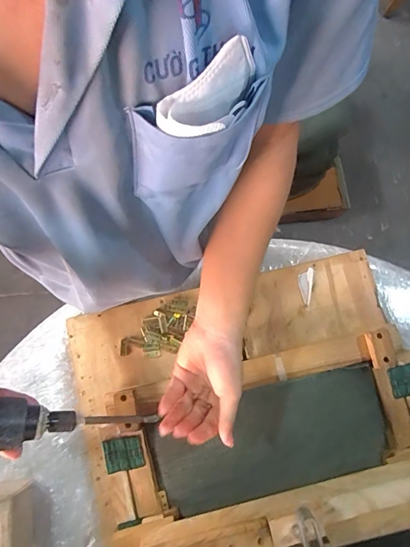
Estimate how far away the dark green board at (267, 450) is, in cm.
58.2
